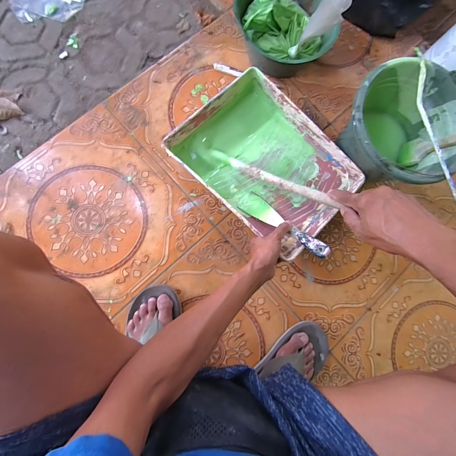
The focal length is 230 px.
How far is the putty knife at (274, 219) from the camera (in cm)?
45.8
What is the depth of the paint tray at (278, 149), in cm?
51.2
